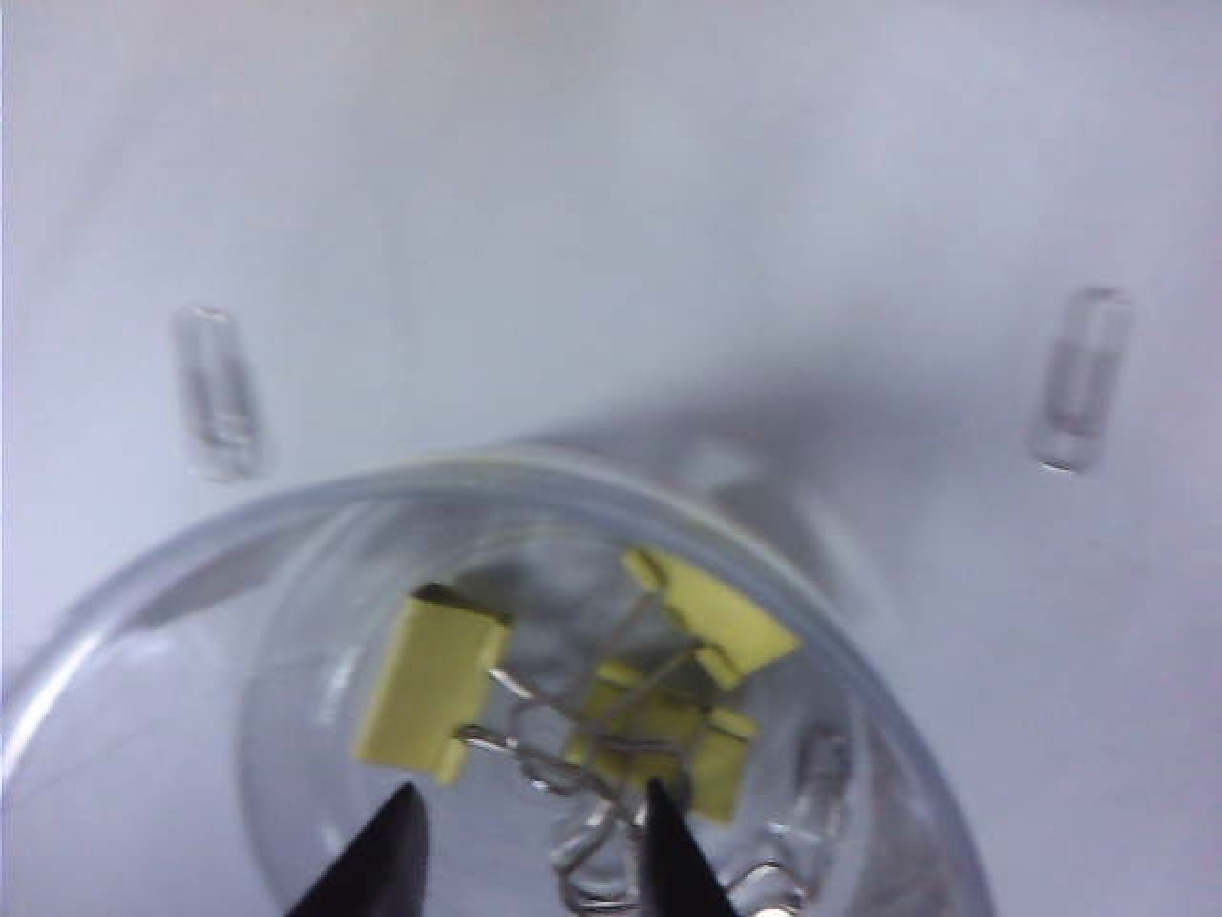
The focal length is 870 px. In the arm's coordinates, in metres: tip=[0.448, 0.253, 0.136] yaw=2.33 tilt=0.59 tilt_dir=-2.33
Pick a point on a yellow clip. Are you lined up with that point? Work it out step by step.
Yellow clip: at (430, 692)
Going straight down, the gripper lands at: (576, 705)
Gap right in the image ~ -0.021 m
Gap up in the image ~ 0.003 m
Image right, in the arm's axes = (cos(yaw), sin(yaw)) = (cos(2.33), sin(2.33)) = (-0.688, 0.725)
Image up, in the arm's axes = (-sin(yaw), cos(yaw)) = (-0.725, -0.688)
Move = gap right * image right + gap up * image up = -0.021 * (-0.688, 0.725) + 0.003 * (-0.725, -0.688) = (0.012, -0.017) m
New position = tip + move = (0.448, 0.253) + (0.012, -0.017) = (0.460, 0.236) m
Length of the move = sqrt(0.012**2 + (-0.017)**2) = 0.021 m
Lined up (within 0.02 m)? 0.021 >= 0.02, so no
